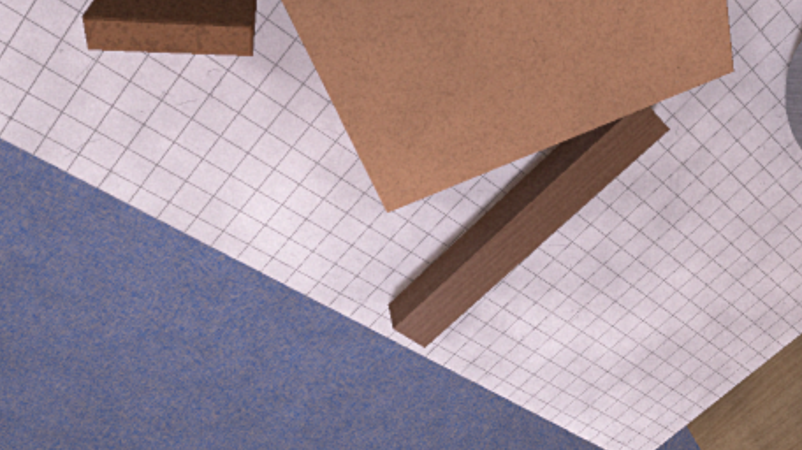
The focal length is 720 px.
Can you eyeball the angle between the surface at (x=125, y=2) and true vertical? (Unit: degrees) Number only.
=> 0
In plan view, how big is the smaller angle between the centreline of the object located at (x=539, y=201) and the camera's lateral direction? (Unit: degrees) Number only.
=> 47
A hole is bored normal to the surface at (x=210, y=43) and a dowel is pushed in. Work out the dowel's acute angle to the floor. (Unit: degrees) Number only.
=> 89
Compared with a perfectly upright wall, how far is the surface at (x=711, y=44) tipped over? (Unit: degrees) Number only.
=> 90
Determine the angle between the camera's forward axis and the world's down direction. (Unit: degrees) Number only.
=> 34
